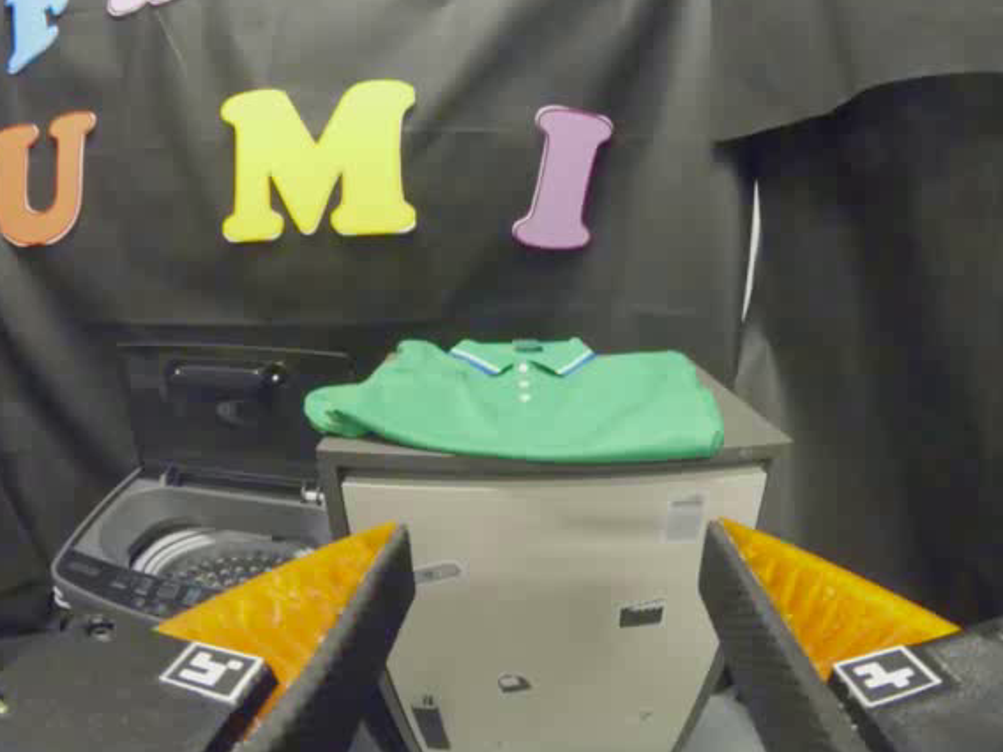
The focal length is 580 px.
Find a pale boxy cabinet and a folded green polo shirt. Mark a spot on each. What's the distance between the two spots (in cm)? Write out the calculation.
Pale boxy cabinet: pixel (555, 622), depth ≈ 48.6 cm
Folded green polo shirt: pixel (528, 405), depth ≈ 51.4 cm
Gap in the image plane ≈ 24.3 cm
Depth gap = 51.4 - 48.6 = 2.8 cm
Total distance = √(gap in the image plane² + depth gap²) = √(24.3² + 2.8²) = 24.5 cm
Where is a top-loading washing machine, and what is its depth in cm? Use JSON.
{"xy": [175, 553], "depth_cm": 55.9}
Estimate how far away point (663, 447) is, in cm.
44.7
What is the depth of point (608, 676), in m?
0.518
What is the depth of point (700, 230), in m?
1.055
